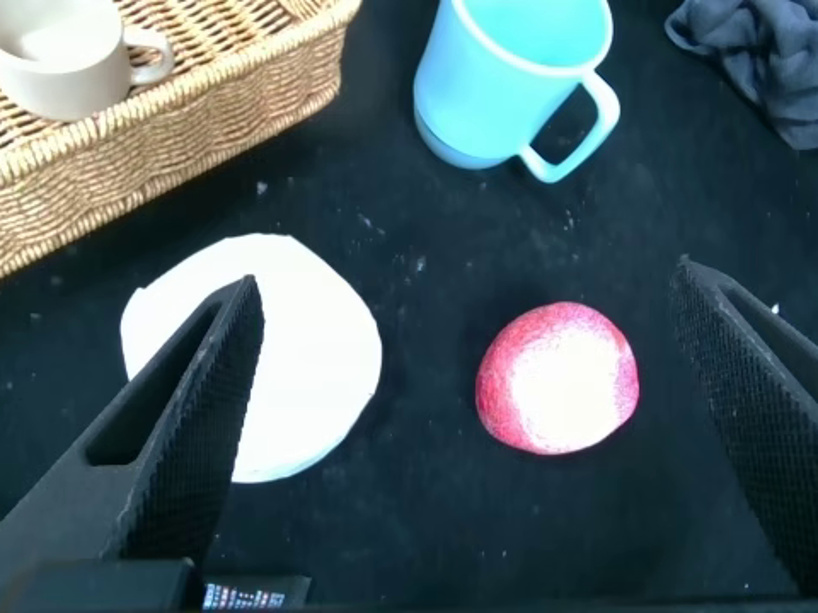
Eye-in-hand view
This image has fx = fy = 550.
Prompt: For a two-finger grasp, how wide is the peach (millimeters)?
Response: 72

